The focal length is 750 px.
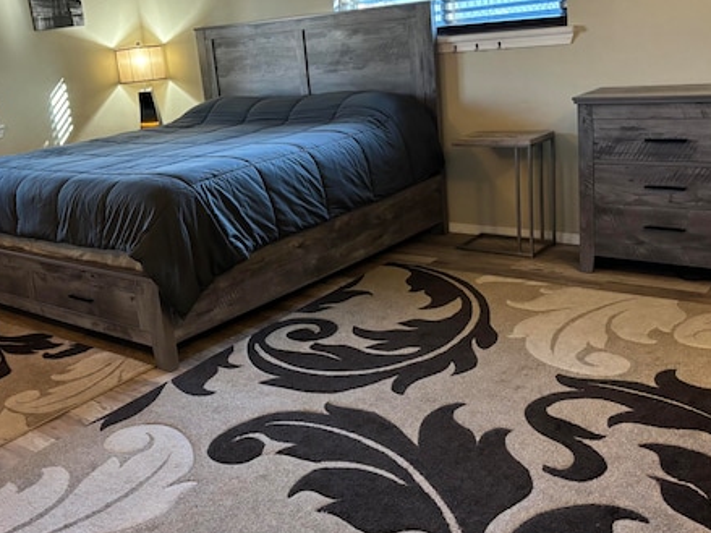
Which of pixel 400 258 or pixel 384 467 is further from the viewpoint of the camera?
pixel 400 258

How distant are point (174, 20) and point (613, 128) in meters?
3.26

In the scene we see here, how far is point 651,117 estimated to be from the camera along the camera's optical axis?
322cm

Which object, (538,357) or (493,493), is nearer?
(493,493)

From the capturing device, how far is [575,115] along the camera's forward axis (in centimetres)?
382

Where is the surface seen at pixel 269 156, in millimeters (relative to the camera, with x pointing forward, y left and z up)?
(3249, 375, 481)

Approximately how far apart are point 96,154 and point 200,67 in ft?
5.60

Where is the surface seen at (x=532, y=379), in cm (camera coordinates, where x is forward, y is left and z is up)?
(259, -58, -37)

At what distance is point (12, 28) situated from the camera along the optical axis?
4.57 m

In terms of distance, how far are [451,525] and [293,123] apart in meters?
2.71

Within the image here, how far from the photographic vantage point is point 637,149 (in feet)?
10.8

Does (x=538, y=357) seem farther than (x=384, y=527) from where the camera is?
Yes

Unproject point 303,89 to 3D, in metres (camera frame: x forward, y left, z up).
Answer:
(4.56, 0.32, 1.08)

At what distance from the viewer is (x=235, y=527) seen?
76.2 inches

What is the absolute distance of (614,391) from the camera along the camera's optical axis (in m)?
2.48

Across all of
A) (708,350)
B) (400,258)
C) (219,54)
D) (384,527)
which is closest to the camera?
(384,527)

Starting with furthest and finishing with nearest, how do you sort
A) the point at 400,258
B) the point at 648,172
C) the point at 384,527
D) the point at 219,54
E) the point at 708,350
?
the point at 219,54 → the point at 400,258 → the point at 648,172 → the point at 708,350 → the point at 384,527

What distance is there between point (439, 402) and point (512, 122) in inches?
79.9

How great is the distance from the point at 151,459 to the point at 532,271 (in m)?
2.08

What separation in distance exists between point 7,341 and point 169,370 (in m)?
0.93

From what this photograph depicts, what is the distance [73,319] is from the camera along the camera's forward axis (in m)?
3.19

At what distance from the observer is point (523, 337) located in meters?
2.91

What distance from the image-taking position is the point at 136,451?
7.61ft
